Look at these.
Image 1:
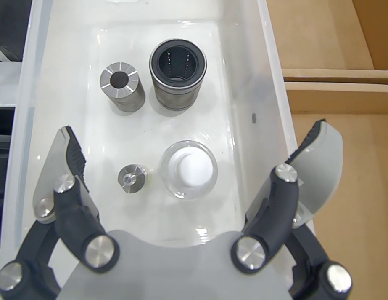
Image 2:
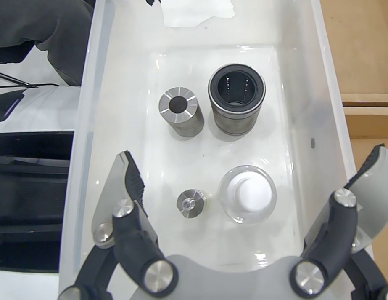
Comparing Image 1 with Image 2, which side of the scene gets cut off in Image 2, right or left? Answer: right
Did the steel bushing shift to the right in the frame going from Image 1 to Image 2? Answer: yes
